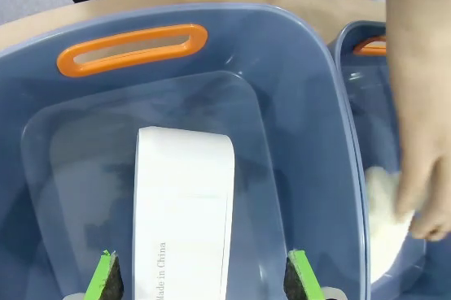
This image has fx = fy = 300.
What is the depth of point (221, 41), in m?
0.163
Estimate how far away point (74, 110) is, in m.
0.196
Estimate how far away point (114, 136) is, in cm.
20.3
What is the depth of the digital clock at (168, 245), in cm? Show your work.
Physical size ≈ 4.8 cm
Edges: (132, 244), (229, 249)
Size in the image = √((229 - 132)² + (249 - 244)²) = 97 px
Depth = focal length · physical size / size in the image = 300 · 4.8 / 97 = 14.8 cm
